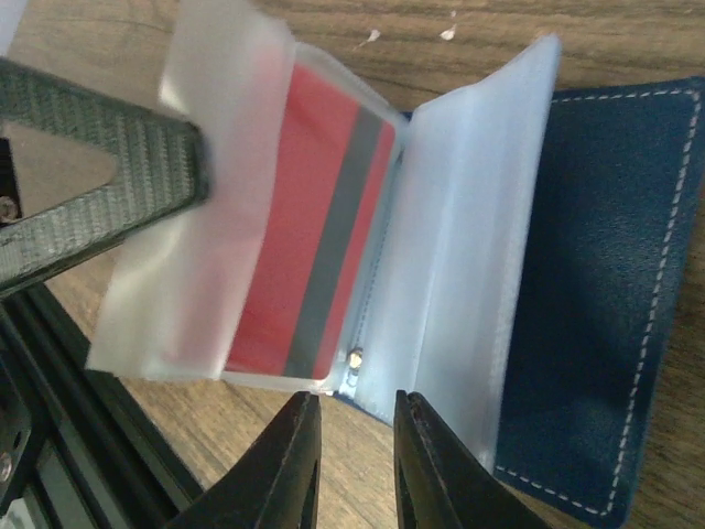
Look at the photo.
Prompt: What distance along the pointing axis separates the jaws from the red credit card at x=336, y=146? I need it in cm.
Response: 4.9

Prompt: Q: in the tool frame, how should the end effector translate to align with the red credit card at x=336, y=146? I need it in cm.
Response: 0.6 to the left and 5.1 up

